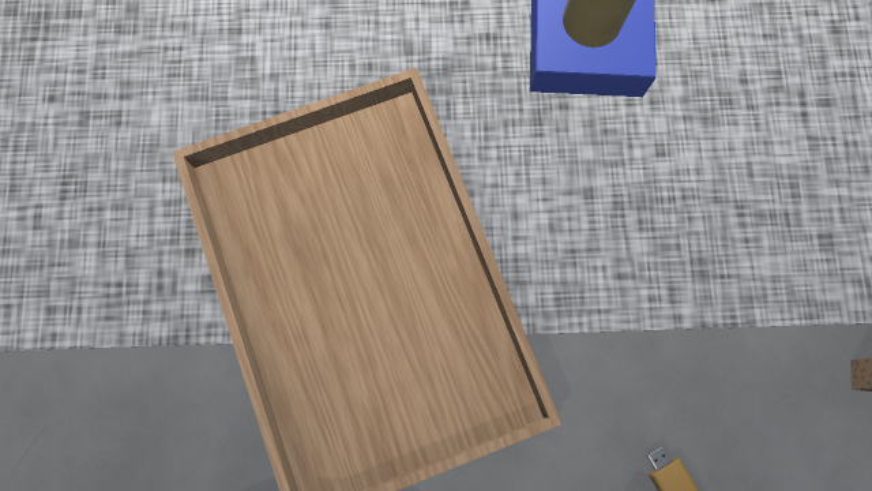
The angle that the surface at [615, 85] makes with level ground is 90°.
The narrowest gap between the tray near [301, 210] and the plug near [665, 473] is 4.0cm.
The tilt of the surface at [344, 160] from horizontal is 0°.
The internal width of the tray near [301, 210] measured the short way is 10.4cm.
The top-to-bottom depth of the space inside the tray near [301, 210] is 1.5cm.
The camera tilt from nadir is 13°.
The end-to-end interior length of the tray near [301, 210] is 15.6cm.
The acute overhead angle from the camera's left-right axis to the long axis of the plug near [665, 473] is 61°.
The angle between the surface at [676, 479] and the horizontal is 0°.
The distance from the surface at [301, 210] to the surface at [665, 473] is 18.9cm.
